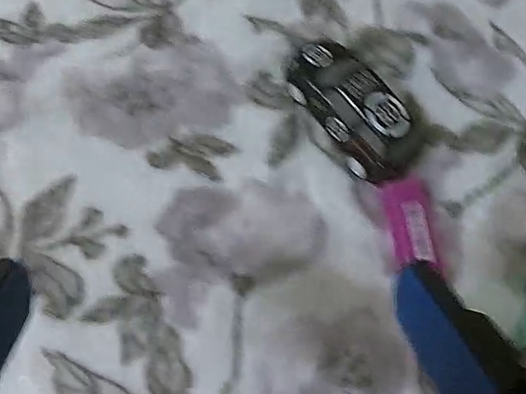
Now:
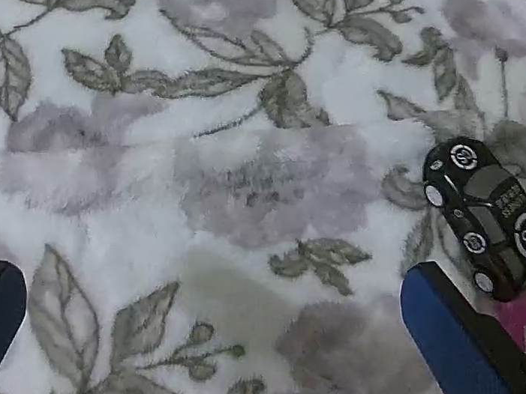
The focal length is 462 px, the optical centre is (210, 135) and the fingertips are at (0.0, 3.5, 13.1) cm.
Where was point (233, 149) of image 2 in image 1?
[111, 69]
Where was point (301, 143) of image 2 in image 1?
[168, 59]
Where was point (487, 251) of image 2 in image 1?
[350, 135]
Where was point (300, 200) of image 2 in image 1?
[173, 106]
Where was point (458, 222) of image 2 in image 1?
[319, 112]
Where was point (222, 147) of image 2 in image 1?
[101, 69]
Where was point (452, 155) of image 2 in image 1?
[304, 54]
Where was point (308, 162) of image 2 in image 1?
[175, 74]
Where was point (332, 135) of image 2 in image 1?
[195, 50]
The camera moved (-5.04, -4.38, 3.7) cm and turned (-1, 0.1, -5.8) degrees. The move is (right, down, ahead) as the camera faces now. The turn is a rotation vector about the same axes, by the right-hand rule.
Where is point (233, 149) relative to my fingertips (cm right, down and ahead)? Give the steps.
Same point in image 1: (111, 69)
Lens distortion: small
Without the rotation = (111, 69) rotated by (1, -0.1, 5.8) degrees = (117, 51)
Parallax in x = 117 − 233 = -116 px
Pixels from centre = 117 − 210 = -93 px
Depth = (focal length × move right − pixels from centre × move ahead) ÷ parallax = (462 × (-5.04) − (-93) × 3.7) ÷ (-116) = (-2328.48 − (-344.1)) ÷ (-116) = -1984.38 ÷ (-116) = 17.1 cm
Right of the camera = (x − centre x) × depth ÷ focal length = (233 − 210) × 17.1 ÷ 462 = 0.9 cm
Down from the camera = (y − centre y) × depth ÷ focal length = (149 − 135) × 17.1 ÷ 462 = 0.5 cm
Offset = (right, down, depth) − fingertips = (0.9, 0.5, 17.1) − (0.0, 3.5, 13.1) = (0.9, -3.0, 4.0) cm
Would the fingertips close on that exact spot? no
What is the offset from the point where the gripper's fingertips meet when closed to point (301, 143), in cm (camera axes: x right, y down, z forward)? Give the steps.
Same point in image 1: (168, 59)
Lens distortion: small
Without the rotation = (168, 59) rotated by (1, -0.1, 5.8) degrees = (175, 47)
Parallax in x = 175 − 301 = -126 px
Pixels from centre = 175 − 210 = -35 px
Depth = (focal length × move right − pixels from centre × move ahead) ÷ parallax = (462 × (-5.04) − (-35) × 3.7) ÷ (-126) = (-2328.48 − (-129.5)) ÷ (-126) = -2198.98 ÷ (-126) = 17.5 cm
Right of the camera = (x − centre x) × depth ÷ focal length = (301 − 210) × 17.5 ÷ 462 = 3.4 cm
Down from the camera = (y − centre y) × depth ÷ focal length = (143 − 135) × 17.5 ÷ 462 = 0.3 cm
Offset = (right, down, depth) − fingertips = (3.4, 0.3, 17.5) − (0.0, 3.5, 13.1) = (3.4, -3.2, 4.4) cm
Would the fingertips close on that exact spot? no
